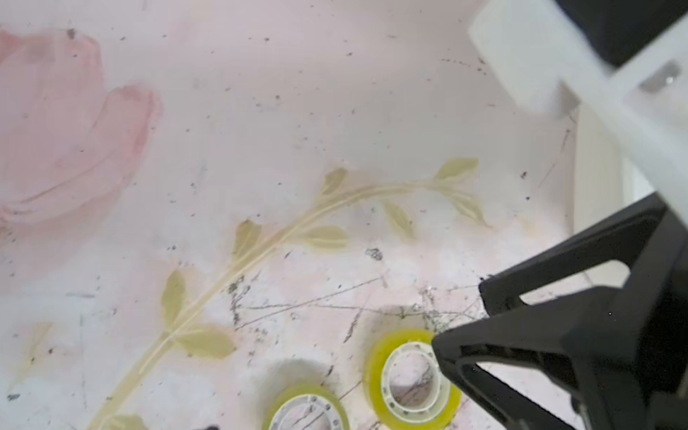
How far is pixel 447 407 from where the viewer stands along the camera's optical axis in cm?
24.2

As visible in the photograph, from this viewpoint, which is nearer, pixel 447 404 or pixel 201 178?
pixel 447 404

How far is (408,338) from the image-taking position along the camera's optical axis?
247 mm

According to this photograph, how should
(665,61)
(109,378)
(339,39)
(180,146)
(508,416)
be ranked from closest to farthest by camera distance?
(665,61)
(508,416)
(109,378)
(180,146)
(339,39)

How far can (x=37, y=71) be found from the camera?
0.27 meters

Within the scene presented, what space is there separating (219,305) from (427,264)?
11.4 centimetres

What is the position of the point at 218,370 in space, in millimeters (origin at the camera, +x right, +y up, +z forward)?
(-63, -72, 248)

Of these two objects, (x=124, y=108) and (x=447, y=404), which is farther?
(x=124, y=108)

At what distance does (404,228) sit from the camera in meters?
0.27

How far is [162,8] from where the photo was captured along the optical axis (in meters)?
0.28

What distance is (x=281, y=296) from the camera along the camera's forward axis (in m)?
0.26

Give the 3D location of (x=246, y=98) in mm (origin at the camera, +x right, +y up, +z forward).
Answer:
(-56, 64, 276)

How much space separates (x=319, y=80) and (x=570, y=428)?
0.21 meters

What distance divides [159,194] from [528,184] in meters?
0.21

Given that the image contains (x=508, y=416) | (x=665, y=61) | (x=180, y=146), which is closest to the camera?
(x=665, y=61)

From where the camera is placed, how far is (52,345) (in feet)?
0.79

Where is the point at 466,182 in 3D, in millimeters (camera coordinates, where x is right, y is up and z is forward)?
(73, 19, 282)

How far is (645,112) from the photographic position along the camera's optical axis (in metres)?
0.10

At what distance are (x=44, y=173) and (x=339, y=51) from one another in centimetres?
17.3

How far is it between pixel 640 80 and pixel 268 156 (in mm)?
204

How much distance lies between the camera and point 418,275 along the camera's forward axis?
0.27 m

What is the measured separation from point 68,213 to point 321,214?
0.13 meters

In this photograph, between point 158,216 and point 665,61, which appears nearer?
point 665,61
